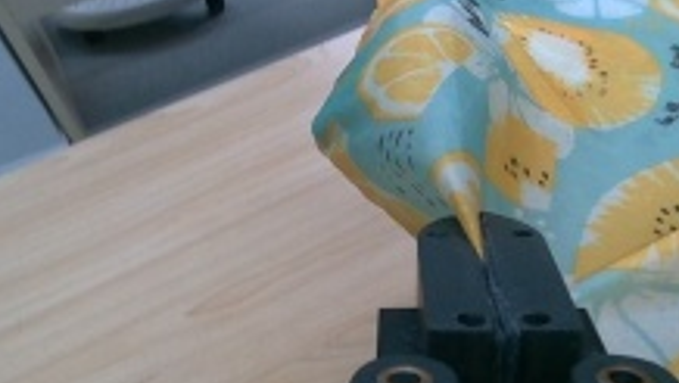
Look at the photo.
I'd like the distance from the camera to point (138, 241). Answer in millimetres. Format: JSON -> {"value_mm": 367}
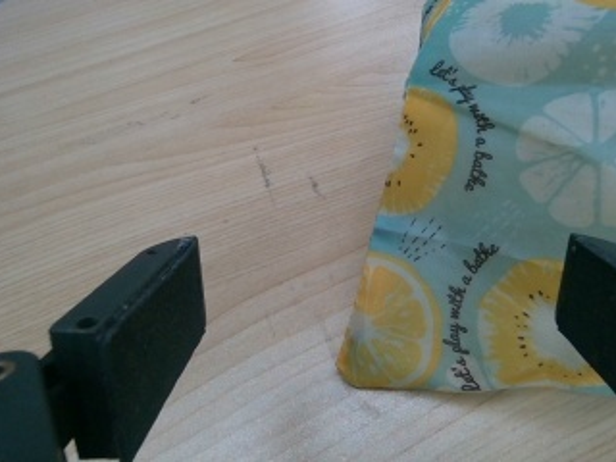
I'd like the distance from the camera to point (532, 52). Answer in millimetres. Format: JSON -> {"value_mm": 121}
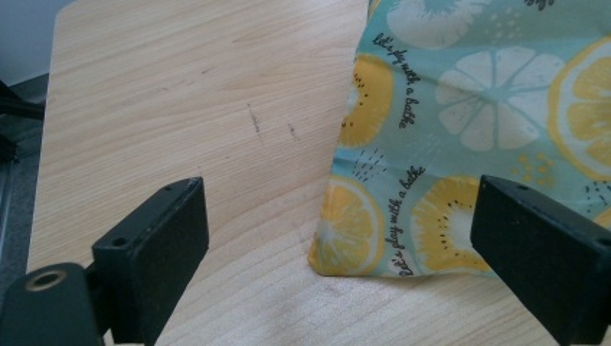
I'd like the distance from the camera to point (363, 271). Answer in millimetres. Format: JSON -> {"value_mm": 143}
